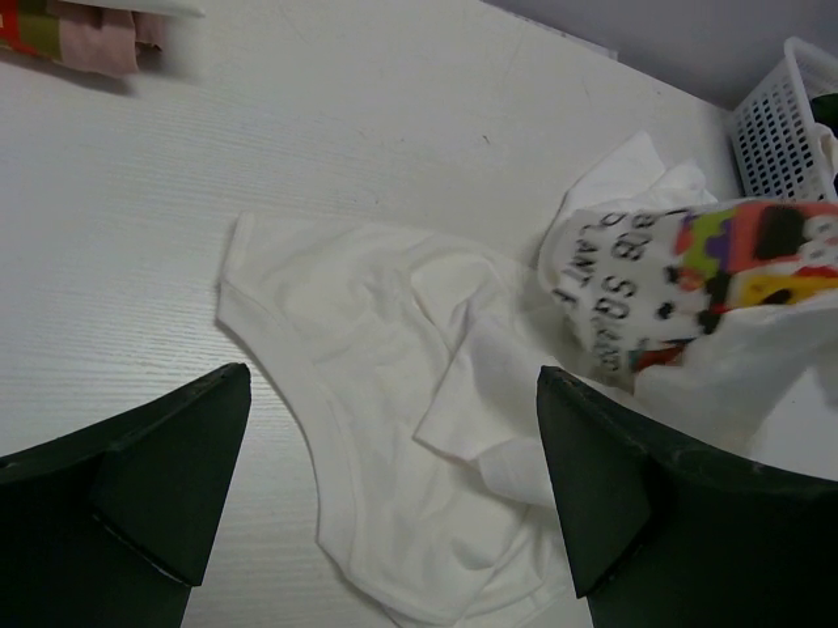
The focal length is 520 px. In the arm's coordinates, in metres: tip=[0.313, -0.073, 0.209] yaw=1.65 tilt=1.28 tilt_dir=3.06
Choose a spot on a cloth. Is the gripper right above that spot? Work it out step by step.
Cloth: pixel (83, 38)
Where the gripper would land: (254, 444)
Offset right in the image ≈ -0.133 m
Offset up in the image ≈ 0.223 m
Image right, in the arm's axes = (cos(yaw), sin(yaw)) = (cos(1.65), sin(1.65)) = (-0.079, 0.997)
Image up, in the arm's axes = (-sin(yaw), cos(yaw)) = (-0.997, -0.079)
Move = offset right * image right + offset up * image up = -0.133 * (-0.079, 0.997) + 0.223 * (-0.997, -0.079) = (-0.212, -0.150) m
Target = tip + move = (0.313, -0.073) + (-0.212, -0.150) = (0.101, -0.223) m
Length of the move = sqrt((-0.212)^2 + (-0.150)^2) = 0.260 m
Lined up (within 0.02 m)? 0.260 >= 0.02, so no
